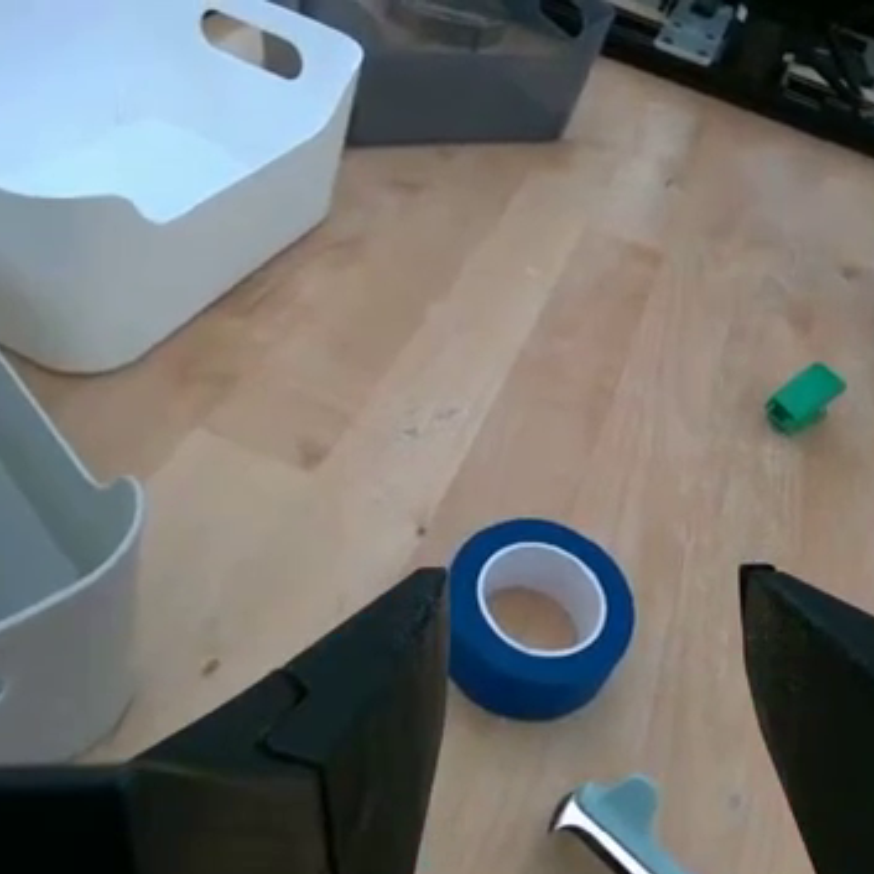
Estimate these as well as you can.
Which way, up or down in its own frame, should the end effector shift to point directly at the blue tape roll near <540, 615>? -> Down.
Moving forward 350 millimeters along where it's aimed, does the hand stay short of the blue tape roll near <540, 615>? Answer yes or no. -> No.
